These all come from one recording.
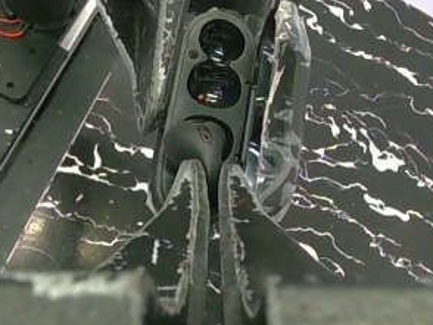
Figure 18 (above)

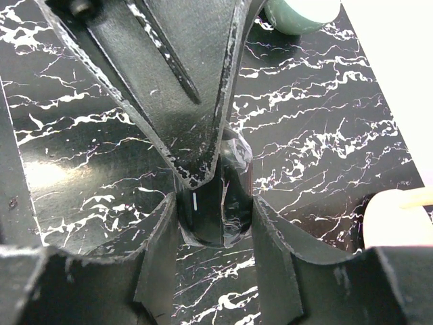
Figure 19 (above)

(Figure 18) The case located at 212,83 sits 174 millimetres from the camera.
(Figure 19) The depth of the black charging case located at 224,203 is 124 millimetres.
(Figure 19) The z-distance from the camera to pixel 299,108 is 495 millimetres.
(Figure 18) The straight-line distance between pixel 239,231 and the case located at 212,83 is 85 millimetres.
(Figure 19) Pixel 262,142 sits 443 millimetres from the camera.
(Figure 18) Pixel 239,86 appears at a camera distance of 174 millimetres.
